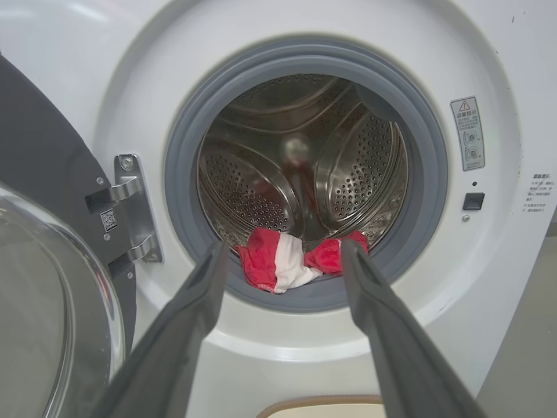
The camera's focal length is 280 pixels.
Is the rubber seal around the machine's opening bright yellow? No, the seal around the opening is grey.
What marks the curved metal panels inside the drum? Lots of small round holes
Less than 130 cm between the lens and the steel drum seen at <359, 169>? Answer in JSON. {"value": true}
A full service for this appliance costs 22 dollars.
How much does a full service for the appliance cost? 22 dollars
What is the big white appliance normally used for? Washing clothes
